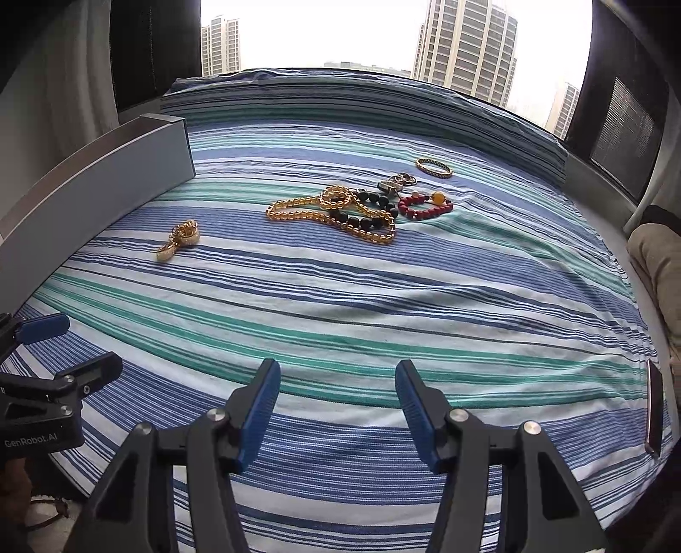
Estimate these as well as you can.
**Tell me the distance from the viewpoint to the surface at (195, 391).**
I'd say 14.7cm.

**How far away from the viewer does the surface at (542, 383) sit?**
It's roughly 16.1cm from the lens.

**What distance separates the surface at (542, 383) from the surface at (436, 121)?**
I get 58.8cm.

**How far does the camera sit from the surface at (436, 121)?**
Maybe 48.9cm.

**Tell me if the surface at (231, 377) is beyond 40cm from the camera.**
no

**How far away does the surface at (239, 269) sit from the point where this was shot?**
It's about 21.8cm away.

